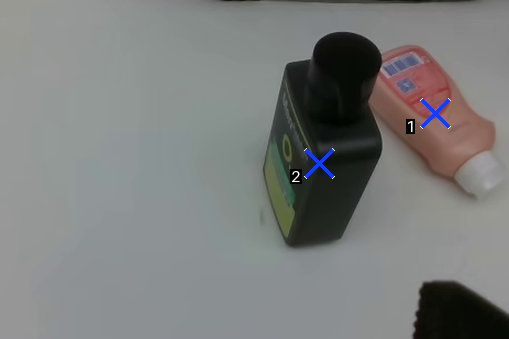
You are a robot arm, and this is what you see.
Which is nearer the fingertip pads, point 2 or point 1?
point 2

